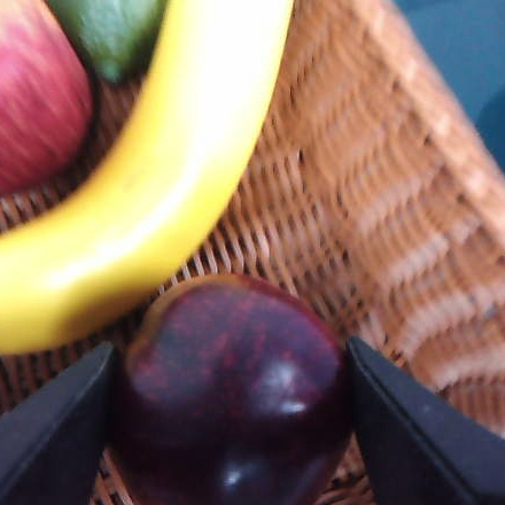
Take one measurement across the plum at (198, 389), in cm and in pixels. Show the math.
Physical size ≈ 4.8 cm
Edges: (114, 389), (350, 389)
Size in pixels = 350 − 114 = 236 px
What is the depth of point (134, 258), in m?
0.151
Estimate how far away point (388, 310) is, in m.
0.183
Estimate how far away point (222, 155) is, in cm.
15.9
